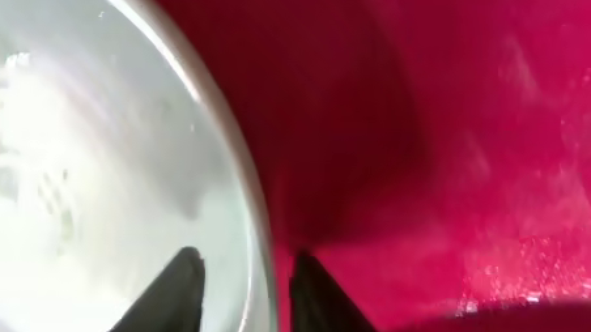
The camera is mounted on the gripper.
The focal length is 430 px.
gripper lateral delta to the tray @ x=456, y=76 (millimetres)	right 41
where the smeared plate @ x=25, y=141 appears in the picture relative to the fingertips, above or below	above
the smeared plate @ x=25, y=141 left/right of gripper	left
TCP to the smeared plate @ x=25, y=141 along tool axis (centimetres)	4
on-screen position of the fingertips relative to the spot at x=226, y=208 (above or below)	below
